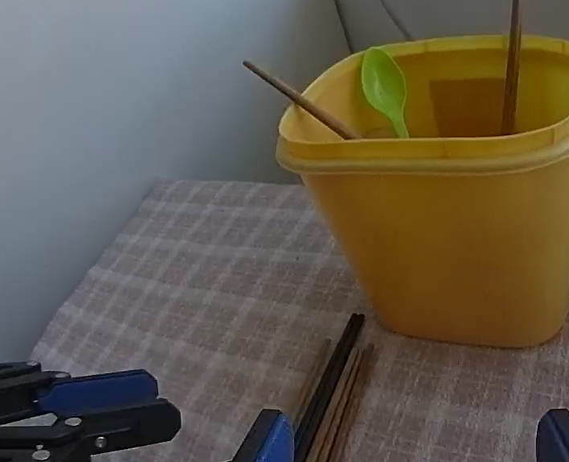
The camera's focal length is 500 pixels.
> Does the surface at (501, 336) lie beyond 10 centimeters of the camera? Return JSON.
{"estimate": true}
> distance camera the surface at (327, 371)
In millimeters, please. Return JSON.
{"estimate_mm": 277}
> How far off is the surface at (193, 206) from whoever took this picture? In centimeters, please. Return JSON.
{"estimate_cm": 48.5}
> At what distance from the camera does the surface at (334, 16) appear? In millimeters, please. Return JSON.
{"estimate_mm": 556}
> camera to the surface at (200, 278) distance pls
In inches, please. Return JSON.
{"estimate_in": 15.6}
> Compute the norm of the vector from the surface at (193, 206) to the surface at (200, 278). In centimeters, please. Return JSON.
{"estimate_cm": 11.1}
